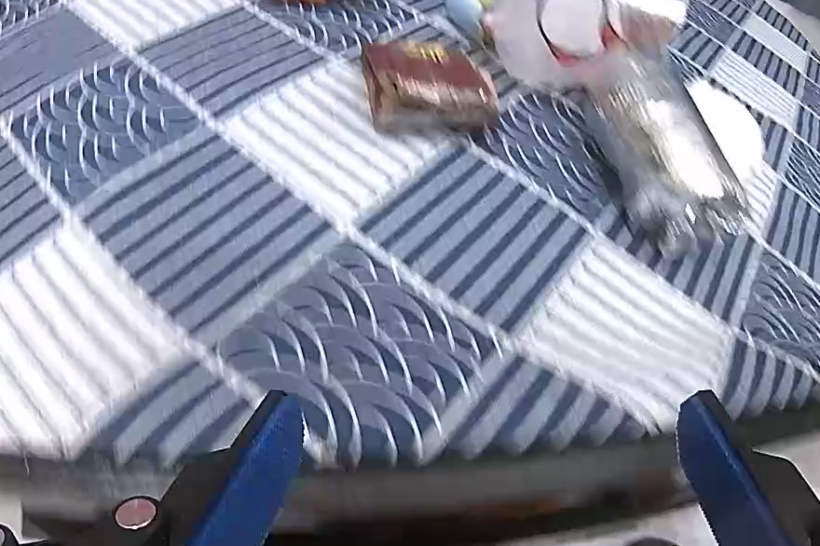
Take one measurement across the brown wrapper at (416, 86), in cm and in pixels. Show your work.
Actual size ≈ 5.7 cm
Endpoints: (364, 86), (495, 86)
Apparent size = 495 - 364 = 131 px
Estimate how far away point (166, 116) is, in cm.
21.2
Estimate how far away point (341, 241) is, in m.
0.205
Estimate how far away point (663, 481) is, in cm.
19.6
